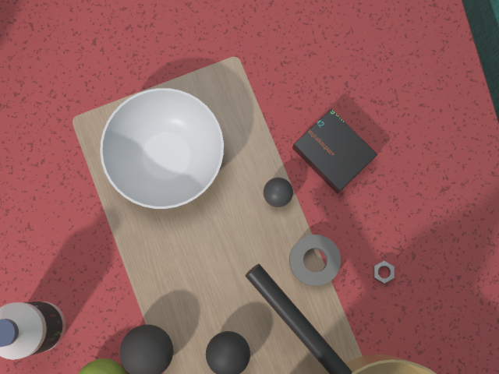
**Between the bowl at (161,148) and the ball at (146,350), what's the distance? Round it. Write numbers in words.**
twenty-seven centimetres

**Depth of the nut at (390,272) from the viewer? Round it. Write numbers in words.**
eighty-six centimetres

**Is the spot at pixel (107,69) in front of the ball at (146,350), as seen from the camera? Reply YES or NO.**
NO

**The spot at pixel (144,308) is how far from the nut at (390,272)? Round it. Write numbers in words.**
thirty-three centimetres

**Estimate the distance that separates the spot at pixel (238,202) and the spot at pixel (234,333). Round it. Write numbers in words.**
eighteen centimetres

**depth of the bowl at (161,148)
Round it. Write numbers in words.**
ninety centimetres

